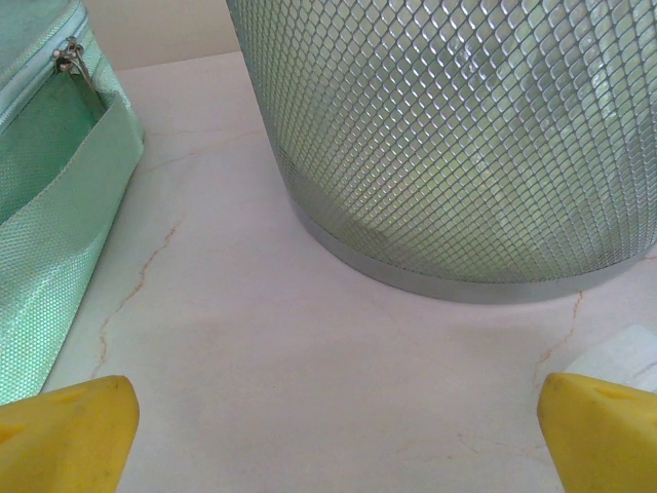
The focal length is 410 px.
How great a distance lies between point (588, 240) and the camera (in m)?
0.147

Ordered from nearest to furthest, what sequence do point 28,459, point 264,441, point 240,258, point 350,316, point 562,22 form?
point 28,459, point 562,22, point 264,441, point 350,316, point 240,258

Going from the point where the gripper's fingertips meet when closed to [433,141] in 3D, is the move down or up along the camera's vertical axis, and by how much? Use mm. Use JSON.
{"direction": "up", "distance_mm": 66}

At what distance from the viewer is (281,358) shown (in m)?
0.167

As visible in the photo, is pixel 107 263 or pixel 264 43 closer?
pixel 264 43

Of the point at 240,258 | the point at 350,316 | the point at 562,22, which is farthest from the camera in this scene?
the point at 240,258

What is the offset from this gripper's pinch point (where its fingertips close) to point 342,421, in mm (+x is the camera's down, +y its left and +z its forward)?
(30, -3, 55)

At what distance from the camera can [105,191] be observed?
0.650ft

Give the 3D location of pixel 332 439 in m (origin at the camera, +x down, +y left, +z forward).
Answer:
(0.070, -0.001, 0.145)

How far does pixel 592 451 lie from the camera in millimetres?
76

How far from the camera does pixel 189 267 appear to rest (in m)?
0.205

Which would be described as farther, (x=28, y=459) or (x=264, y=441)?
(x=264, y=441)

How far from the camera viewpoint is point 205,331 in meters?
0.180

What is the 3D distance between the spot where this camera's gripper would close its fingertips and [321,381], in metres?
0.068

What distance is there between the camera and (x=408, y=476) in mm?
135

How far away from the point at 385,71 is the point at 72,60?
174 millimetres

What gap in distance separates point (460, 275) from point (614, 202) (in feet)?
0.191

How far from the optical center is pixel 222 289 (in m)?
0.194

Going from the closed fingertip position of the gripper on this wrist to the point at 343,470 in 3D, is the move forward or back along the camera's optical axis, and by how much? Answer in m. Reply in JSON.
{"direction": "forward", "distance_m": 0.044}

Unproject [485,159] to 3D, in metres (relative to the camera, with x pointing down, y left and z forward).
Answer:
(-0.025, -0.046, 0.119)

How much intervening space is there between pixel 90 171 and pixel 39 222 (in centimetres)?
3.6

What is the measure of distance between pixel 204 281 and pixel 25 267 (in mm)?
72

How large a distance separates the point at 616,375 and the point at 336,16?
156 millimetres

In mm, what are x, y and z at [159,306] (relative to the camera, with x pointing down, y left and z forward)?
(29, 81, 191)

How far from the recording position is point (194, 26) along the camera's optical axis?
0.389 meters

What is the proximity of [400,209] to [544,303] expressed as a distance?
79 millimetres

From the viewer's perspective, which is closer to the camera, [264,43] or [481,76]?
[481,76]
